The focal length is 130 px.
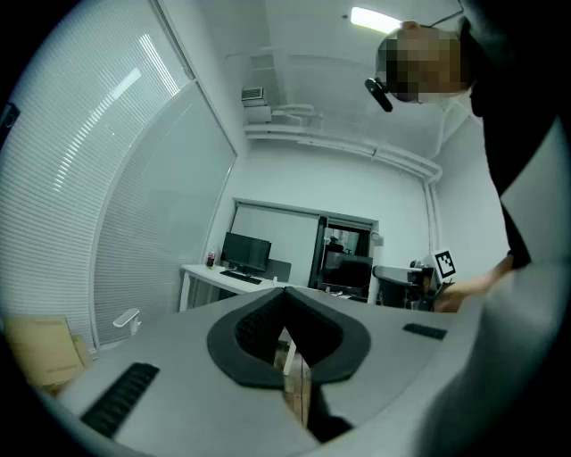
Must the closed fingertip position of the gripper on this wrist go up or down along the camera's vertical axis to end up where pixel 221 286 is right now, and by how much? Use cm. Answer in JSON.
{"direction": "down", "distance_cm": 48.5}

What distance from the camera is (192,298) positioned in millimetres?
1273

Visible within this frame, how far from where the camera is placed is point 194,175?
1166 millimetres

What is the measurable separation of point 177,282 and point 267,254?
101.4 cm

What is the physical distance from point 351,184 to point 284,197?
1.02 m

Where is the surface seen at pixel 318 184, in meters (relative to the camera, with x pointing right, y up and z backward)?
(0.494, 0.606, -1.868)

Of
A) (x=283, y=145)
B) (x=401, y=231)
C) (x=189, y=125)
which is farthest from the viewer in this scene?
(x=283, y=145)

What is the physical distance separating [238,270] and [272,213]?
916mm

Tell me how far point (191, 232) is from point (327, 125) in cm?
243.0

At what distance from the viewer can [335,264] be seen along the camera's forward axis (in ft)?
4.66

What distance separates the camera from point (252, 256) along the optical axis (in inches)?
60.90

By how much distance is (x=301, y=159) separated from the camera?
2006 mm

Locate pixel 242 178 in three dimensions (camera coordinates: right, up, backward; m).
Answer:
(-0.660, 0.748, -2.016)

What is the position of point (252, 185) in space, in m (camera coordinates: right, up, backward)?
(-0.485, 0.622, -1.967)

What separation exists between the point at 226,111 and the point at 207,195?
107.8 cm

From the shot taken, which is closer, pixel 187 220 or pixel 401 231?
pixel 187 220

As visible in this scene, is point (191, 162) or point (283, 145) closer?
point (191, 162)

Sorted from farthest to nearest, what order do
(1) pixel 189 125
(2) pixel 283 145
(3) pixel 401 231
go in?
(2) pixel 283 145
(3) pixel 401 231
(1) pixel 189 125

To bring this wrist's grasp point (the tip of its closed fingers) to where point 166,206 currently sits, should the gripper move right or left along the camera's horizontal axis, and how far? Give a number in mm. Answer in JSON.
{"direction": "left", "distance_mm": 1001}

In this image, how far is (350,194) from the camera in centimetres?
179.1

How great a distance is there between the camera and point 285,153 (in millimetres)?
2069

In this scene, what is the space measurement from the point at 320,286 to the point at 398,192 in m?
1.89

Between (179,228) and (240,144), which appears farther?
(240,144)

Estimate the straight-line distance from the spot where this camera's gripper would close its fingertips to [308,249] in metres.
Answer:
1.73

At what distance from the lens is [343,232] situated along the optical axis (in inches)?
75.27

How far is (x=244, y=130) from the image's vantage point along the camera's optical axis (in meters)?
1.78

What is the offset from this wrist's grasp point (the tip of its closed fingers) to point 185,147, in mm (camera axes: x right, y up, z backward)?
(-896, 760, -837)
